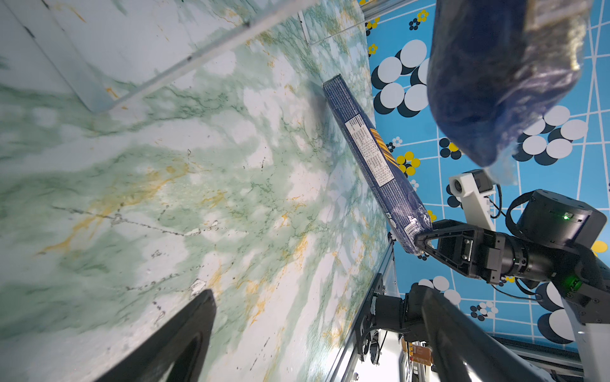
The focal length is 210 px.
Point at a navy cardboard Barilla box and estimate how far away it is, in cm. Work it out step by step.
Pixel: (395, 194)
Endpoints: (335, 76), (416, 234)
Size in the image = sqrt((416 - 335)**2 + (234 - 76)**2) = 178 px
Actual size ~ 24.6 cm
Distance from the camera = focal length * actual size / size in the image = 210 * 24.6 / 178 = 29.0 cm
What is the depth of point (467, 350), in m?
0.07
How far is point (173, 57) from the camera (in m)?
0.15
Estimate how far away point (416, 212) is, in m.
0.31
